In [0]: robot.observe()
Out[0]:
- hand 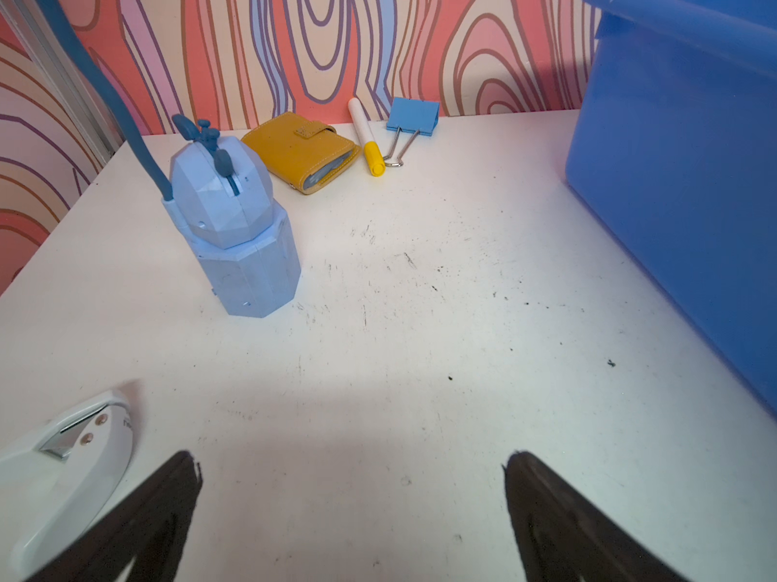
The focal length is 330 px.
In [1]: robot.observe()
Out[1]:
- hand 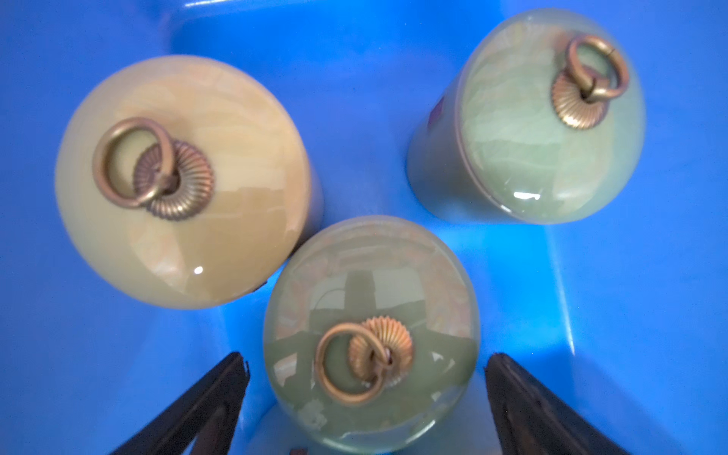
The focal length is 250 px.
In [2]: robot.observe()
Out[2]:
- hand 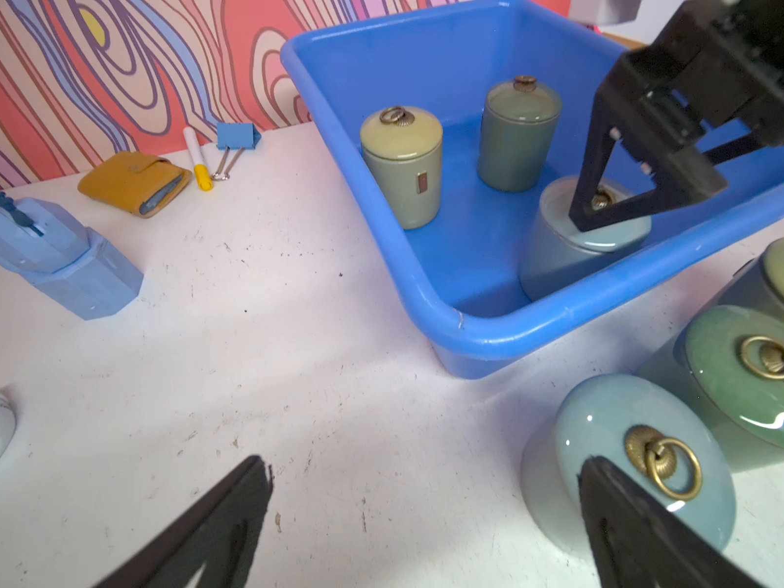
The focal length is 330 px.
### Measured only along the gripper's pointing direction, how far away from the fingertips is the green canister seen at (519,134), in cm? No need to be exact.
31

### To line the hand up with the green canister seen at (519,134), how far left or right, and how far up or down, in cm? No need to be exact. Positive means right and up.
10, 7

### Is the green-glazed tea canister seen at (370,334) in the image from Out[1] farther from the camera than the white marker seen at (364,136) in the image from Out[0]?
nope

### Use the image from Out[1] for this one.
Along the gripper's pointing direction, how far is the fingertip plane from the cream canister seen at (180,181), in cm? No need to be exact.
1

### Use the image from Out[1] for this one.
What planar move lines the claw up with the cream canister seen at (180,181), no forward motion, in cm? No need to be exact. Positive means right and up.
-5, 6

